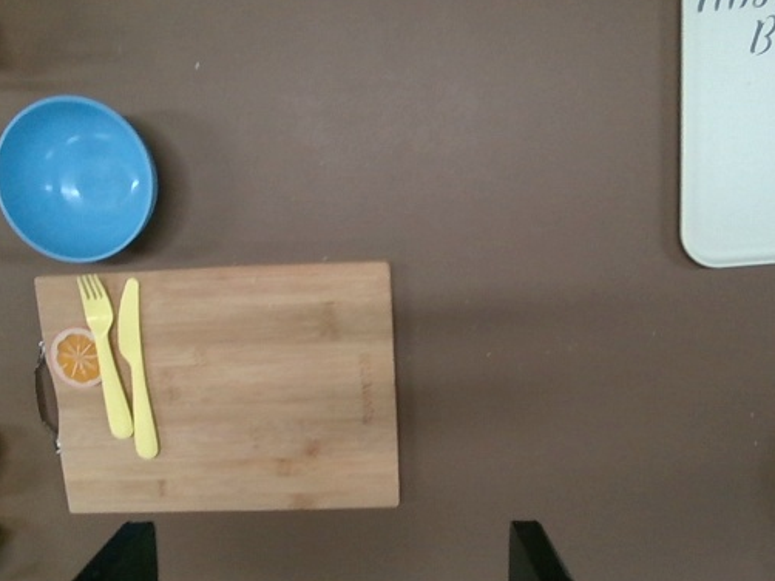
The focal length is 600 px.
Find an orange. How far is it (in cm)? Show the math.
Pixel: (74, 362)
Edges: (69, 328), (76, 385)
Apparent span = sqrt((76 - 69)^2 + (385 - 328)^2) = 57 px
Real span: about 5.5 cm
Depth = focal length * real span / apparent span = 600 * 5.5 / 57 = 57.9 cm
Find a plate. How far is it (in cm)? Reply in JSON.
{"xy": [771, 93], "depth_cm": 51.3}
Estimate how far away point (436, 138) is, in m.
0.531
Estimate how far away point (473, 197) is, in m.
0.539
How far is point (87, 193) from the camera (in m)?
0.539
